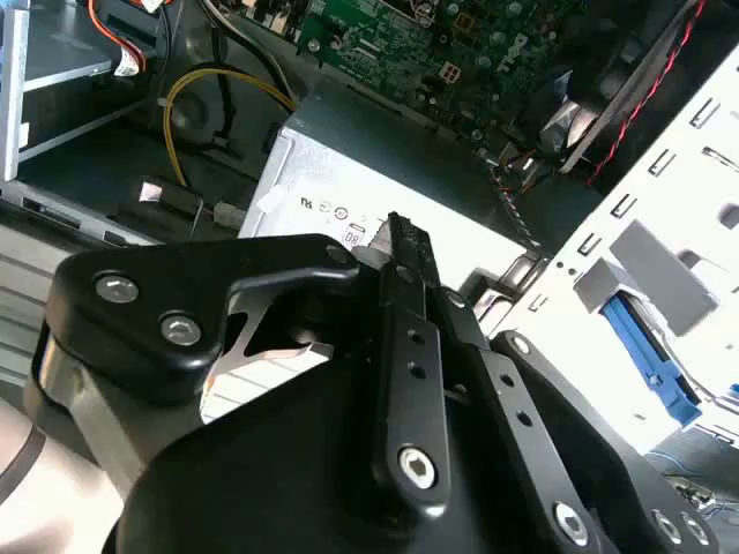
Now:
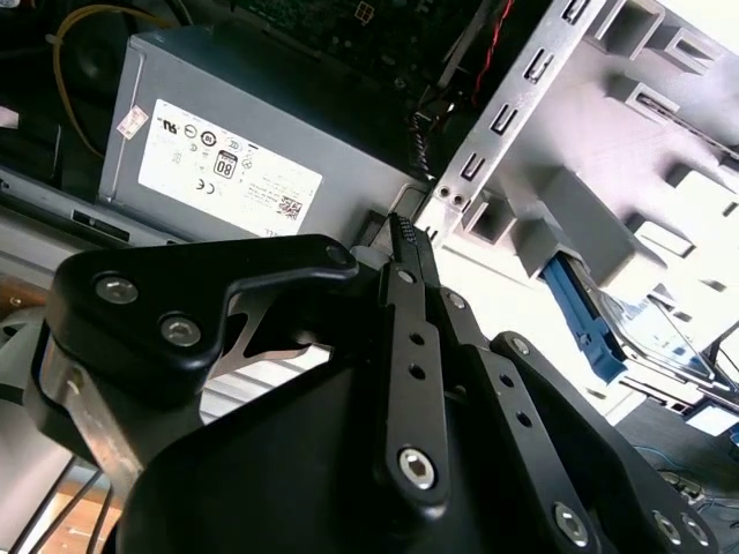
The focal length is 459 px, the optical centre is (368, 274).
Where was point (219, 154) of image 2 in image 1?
[349, 226]
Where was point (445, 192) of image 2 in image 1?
[560, 264]
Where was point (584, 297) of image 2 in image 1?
[650, 337]
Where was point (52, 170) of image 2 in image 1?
[188, 237]
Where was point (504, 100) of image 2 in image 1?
[626, 190]
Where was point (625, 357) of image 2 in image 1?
[699, 401]
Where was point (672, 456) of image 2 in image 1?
[685, 462]
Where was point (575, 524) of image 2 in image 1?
on the gripper
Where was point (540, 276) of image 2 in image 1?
[600, 313]
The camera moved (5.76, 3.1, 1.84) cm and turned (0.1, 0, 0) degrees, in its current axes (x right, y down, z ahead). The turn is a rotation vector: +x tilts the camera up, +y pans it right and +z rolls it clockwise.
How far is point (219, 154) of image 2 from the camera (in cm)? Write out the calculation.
Match in image 1: (349, 226)
Lens distortion: small
Corrected for the turn = (349, 226) rotated by (-0.1, 0, 0) degrees = (349, 227)
Shift in x = 349 - 219 = 130 px
Pixels from centre = 349 - 368 = -19 px
Depth = (focal length * move right - pixels from centre * move ahead) / shift = (459 * 5.76 - (-19) * 1.84) / 130 = (2643.84 - (-34.96)) / 130 = 2678.8 / 130 = 20.6 cm
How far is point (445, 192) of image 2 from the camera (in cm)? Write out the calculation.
Match in image 1: (560, 264)
Lens distortion: small
Corrected for the turn = (560, 264) rotated by (-0.1, 0, 0) degrees = (560, 265)
Shift in x = 560 - 445 = 115 px
Pixels from centre = 560 - 368 = 192 px
Depth = (focal length * move right - pixels from centre * move ahead) / shift = (459 * 5.76 - 192 * 1.84) / 115 = (2643.84 - 353.28) / 115 = 2290.56 / 115 = 19.9 cm
